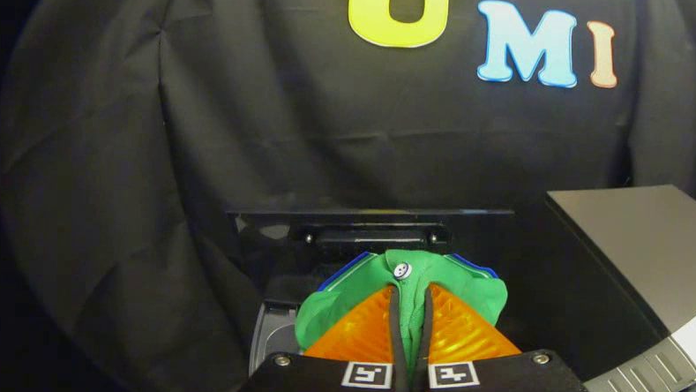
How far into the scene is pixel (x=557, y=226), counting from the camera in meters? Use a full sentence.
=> Measured from the camera, pixel (x=557, y=226) is 0.319 metres away.
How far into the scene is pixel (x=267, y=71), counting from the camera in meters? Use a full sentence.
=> Measured from the camera, pixel (x=267, y=71) is 0.636 metres away.
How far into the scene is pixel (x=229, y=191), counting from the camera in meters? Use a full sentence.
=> Measured from the camera, pixel (x=229, y=191) is 0.742 metres away.
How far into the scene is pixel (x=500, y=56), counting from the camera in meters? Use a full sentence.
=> Measured from the camera, pixel (x=500, y=56) is 0.656 metres away.
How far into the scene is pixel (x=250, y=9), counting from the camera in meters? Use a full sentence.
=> Measured from the camera, pixel (x=250, y=9) is 0.533 metres away.
